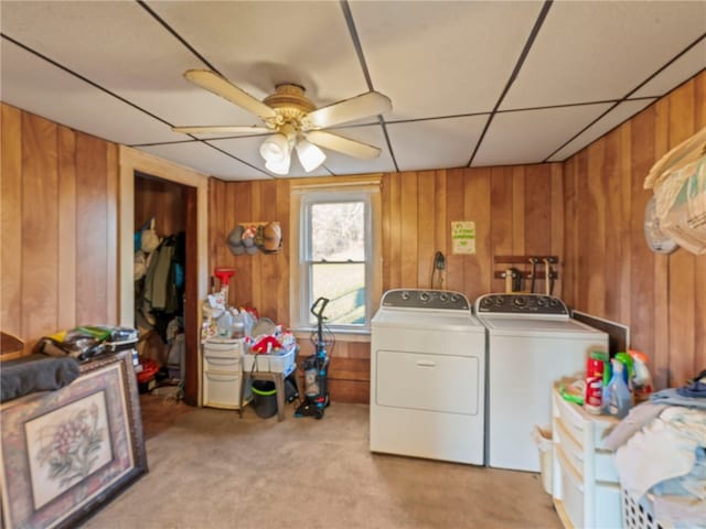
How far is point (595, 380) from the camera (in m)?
1.52
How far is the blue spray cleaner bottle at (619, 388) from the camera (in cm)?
144.4
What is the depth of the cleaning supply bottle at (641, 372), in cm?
149.9
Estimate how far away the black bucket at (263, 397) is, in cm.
266.4
